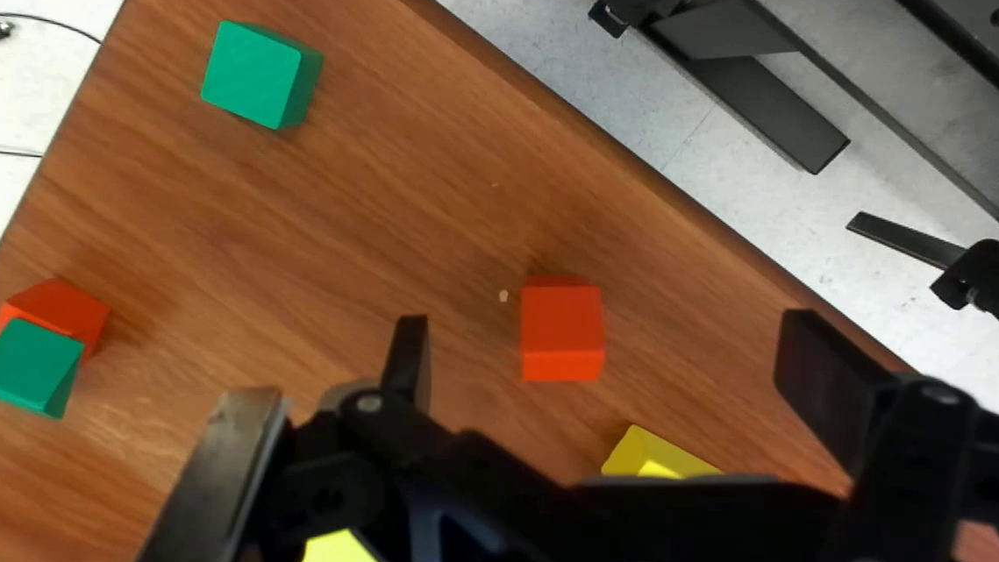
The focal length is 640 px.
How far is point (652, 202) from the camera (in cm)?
26.6
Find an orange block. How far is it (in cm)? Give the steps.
Location: (561, 300)
Edge pixels: (562, 277), (562, 380)
Size in the image = 380 − 277 = 103 px
True size ≈ 4.1 cm
Depth = focal length × true size / size in the image = 640 × 4.1 / 103 = 25.5 cm
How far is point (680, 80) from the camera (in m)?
1.014
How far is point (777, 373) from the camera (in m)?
0.163
